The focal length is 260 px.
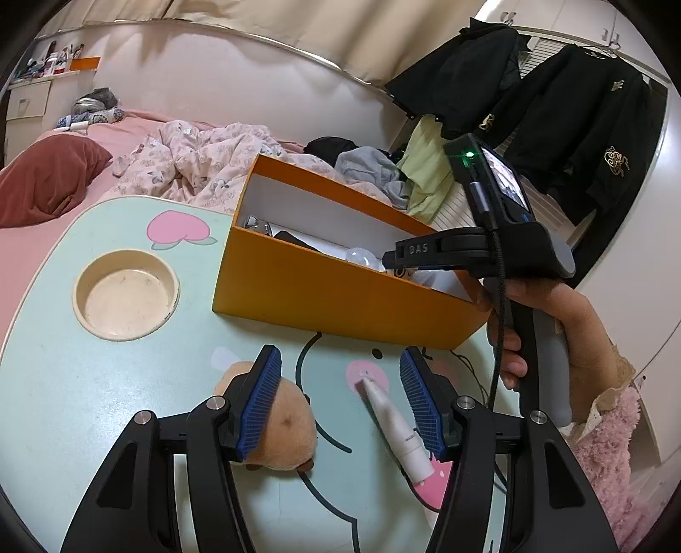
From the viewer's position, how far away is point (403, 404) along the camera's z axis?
178mm

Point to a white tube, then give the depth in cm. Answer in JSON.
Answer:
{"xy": [396, 429], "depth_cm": 14.1}

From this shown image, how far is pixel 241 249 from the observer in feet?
0.43

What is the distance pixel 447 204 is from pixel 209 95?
1.30m

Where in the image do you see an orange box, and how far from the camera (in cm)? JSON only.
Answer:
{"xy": [332, 298], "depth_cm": 16.7}

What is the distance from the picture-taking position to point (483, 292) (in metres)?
0.18

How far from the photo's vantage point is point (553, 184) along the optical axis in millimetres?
550

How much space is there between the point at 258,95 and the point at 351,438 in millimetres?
1474

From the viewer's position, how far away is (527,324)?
0.470 feet

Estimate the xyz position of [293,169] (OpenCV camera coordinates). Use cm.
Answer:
(-4.2, -10.8, 22.4)

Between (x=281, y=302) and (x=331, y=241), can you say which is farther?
(x=331, y=241)

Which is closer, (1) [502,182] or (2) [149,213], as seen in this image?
(1) [502,182]

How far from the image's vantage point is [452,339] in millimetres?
242

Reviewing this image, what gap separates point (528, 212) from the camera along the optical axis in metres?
0.17

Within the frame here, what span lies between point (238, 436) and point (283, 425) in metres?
0.04

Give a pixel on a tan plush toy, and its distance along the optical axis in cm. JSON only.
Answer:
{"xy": [285, 429], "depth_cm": 9.8}

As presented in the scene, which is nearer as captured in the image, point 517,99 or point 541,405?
point 541,405

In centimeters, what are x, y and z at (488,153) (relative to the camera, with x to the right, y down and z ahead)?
(11.6, -10.2, 16.1)

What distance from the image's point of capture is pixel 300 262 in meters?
0.14

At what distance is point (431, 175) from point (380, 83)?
0.65 m

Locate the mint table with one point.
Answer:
(85, 403)
